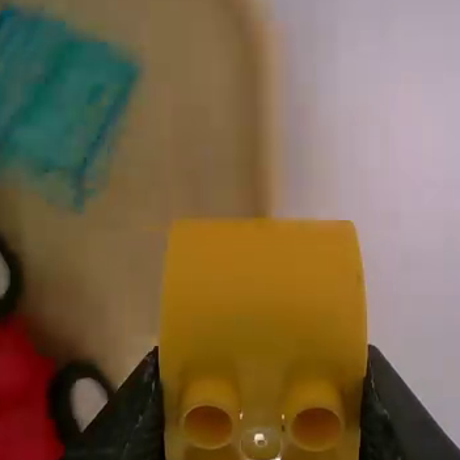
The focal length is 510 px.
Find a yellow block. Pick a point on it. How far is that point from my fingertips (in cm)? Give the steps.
Where the fingertips would meet: pixel (247, 379), depth: about 9.5 cm
Yellow block: pixel (265, 313), depth: about 8.1 cm
Forward = object depth - fingertip depth = 8.1 - 9.5 = -1.4 cm
Right of the fingertips: about 0.3 cm
Down from the fingertips: about -1.5 cm
Distance = sqrt(forward^2 + right^2 + down^2) = sqrt((-1.4)^2 + 0.3^2 + (-1.5)^2) = 2.1 cm
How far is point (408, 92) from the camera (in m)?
0.133
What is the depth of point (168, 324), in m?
0.083
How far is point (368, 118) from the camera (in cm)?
13.6
